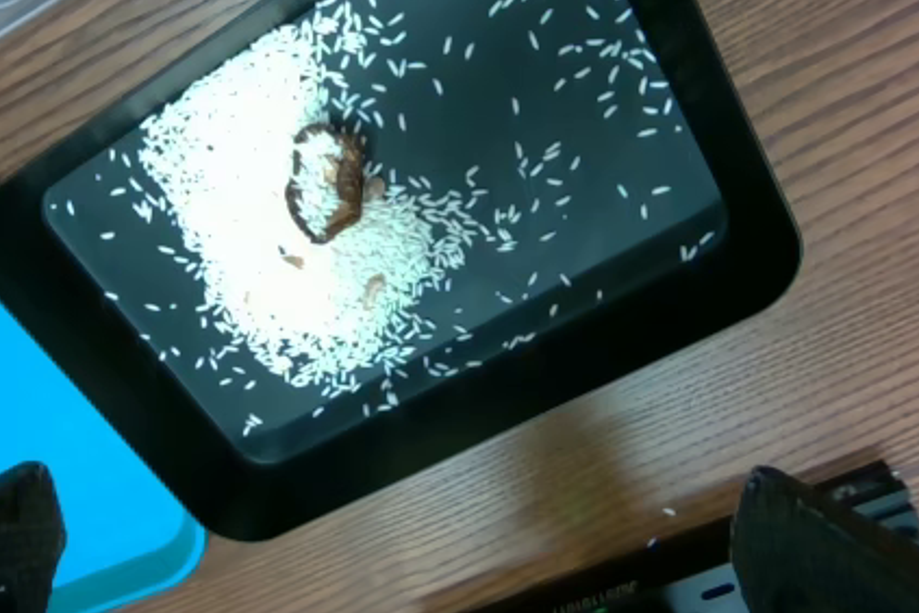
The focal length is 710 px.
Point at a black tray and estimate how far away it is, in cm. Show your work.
Location: (644, 301)
Endpoints: (51, 353), (708, 41)
Size in the image = √((708 - 51)² + (353 - 41)²) = 727 px
Real size ≈ 27.3 cm
Depth = focal length × real size / size in the image = 710 × 27.3 / 727 = 26.7 cm
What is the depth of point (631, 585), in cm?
34.9
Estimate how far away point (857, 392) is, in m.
0.32
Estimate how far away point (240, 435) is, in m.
0.34
